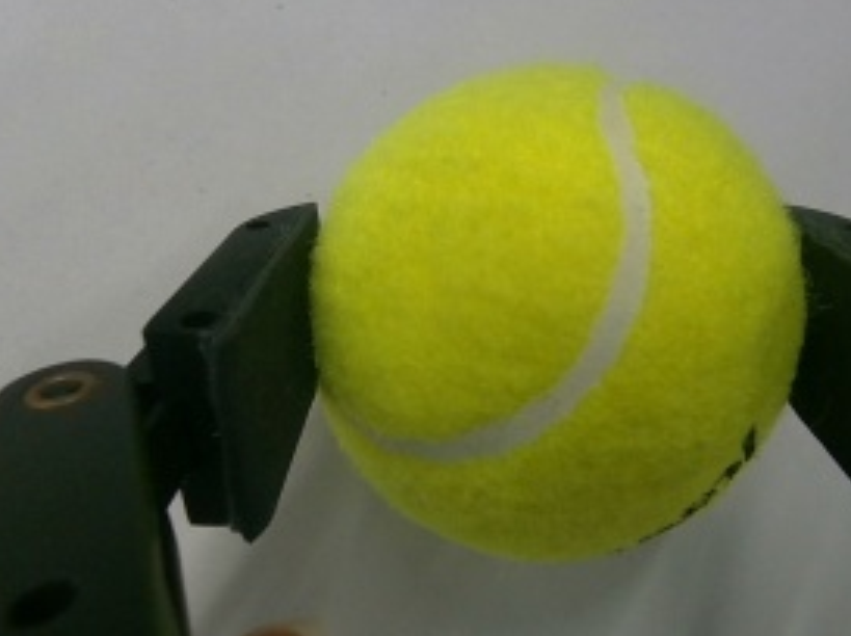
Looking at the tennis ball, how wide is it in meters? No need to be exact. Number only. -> 0.07
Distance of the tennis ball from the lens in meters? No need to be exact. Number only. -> 0.08
